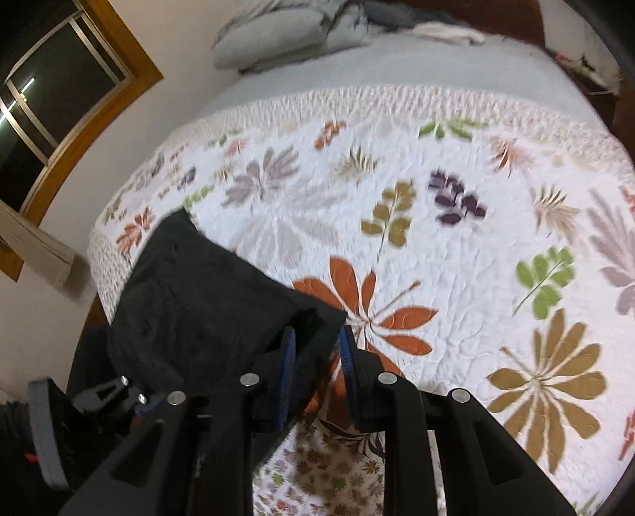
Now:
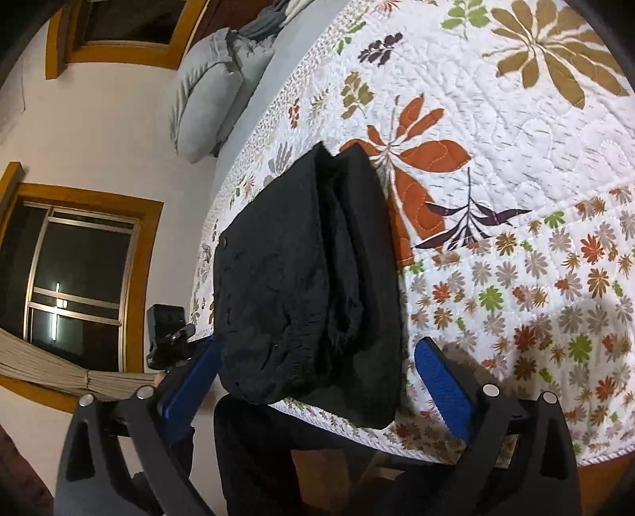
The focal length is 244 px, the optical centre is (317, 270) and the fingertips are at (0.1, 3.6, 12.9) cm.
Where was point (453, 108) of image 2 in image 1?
[436, 360]
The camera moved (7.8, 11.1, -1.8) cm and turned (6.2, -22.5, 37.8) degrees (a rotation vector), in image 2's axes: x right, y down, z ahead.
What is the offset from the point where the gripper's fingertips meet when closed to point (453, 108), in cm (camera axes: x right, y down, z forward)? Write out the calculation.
Same point in image 1: (436, 360)
Lens distortion: significant, but it mostly cancels in the depth
With the camera's turn undone = (436, 360) rotated by (-6.2, 22.5, -37.8) degrees = (657, 257)
Disparity in x = 657 - 453 = 204 px
Pixels from centre = 657 - 317 = 340 px
Depth = (focal length * move right - pixels from centre * move ahead) / disparity = (244 * 7.8 - 340 * (-1.8)) / 204 = (1903.2 - (-612)) / 204 = 2515.2 / 204 = 12.3 cm
Right of the camera: about 9.6 cm
Down from the camera: about -11.4 cm
Offset = (right, down, depth) - fingertips = (9.6, -11.4, 12.3) - (0.1, 3.6, 12.9) = (9.5, -15.0, -0.6) cm
Between the fingers? no
